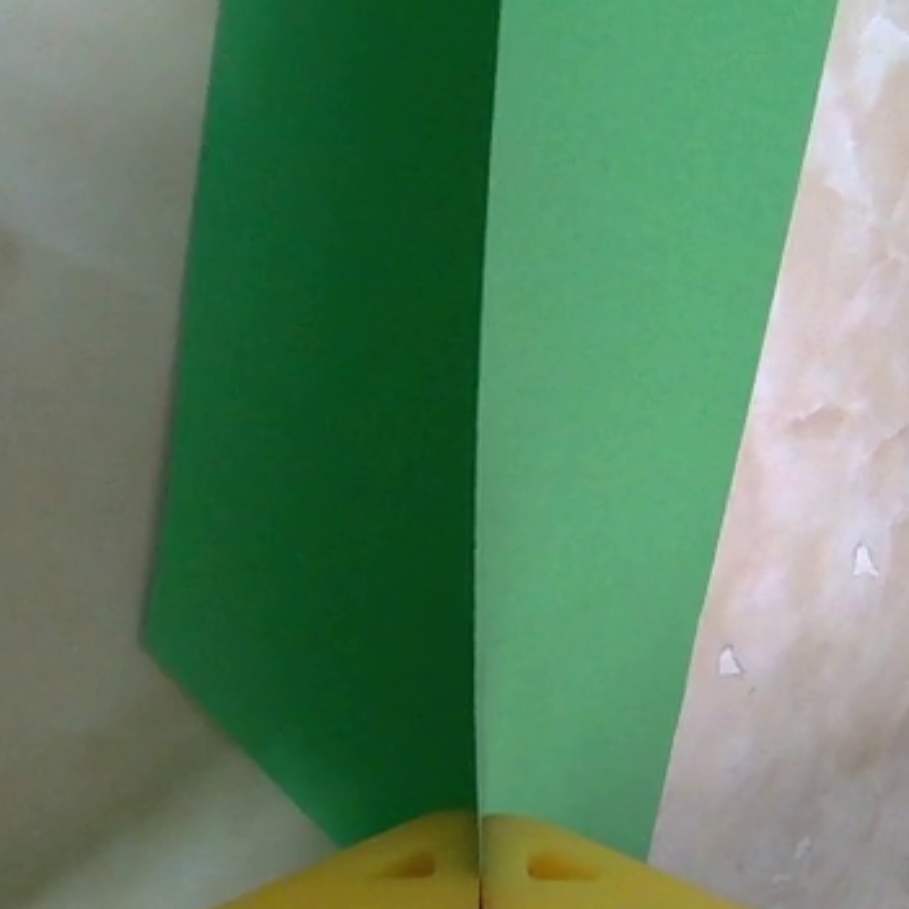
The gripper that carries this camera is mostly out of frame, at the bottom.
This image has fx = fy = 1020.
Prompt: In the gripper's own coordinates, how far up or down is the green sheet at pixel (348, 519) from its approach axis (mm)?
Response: Go 31mm up.

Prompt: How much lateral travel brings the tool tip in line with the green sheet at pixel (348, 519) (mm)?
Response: Close to 12mm left.

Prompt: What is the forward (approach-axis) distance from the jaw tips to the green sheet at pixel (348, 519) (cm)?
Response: 1.0cm.

